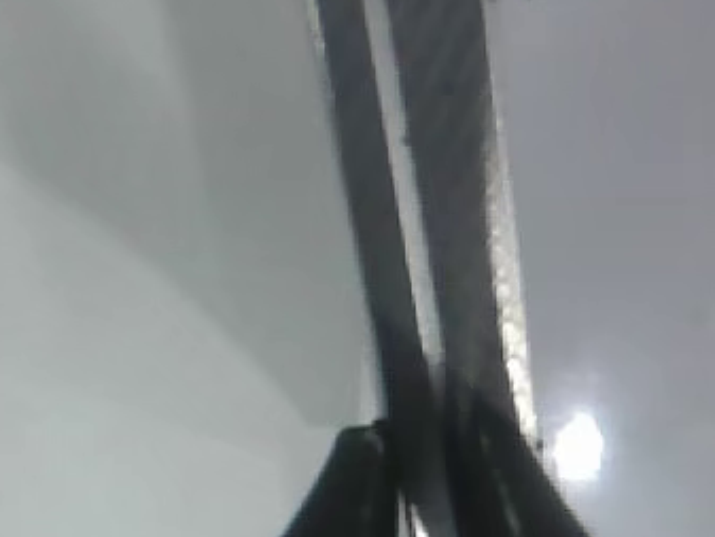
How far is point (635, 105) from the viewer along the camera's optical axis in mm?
129

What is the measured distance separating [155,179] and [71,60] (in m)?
0.017

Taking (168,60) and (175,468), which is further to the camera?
(175,468)

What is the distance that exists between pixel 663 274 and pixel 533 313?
0.018m

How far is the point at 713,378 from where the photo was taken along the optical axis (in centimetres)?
14.9

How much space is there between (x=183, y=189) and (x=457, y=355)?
4.0 centimetres

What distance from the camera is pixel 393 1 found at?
11.7 cm

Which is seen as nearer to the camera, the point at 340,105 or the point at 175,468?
the point at 340,105

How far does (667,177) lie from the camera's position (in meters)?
0.134

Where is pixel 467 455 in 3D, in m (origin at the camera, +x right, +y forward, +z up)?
(0.011, 0.109, -0.019)

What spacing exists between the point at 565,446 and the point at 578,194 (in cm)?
4.0

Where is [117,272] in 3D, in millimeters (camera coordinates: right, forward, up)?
(-31, 136, 0)

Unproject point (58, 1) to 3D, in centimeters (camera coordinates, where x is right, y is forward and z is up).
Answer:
(-3.3, 11.8, 3.0)

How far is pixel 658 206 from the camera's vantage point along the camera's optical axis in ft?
0.445

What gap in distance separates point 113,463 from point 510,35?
0.266 ft

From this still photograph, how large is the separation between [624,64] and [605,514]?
0.070m

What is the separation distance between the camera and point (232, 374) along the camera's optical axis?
144 millimetres

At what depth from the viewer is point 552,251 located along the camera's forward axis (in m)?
0.138

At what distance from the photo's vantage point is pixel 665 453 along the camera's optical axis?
0.154 meters

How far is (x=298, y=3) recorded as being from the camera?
0.400 ft
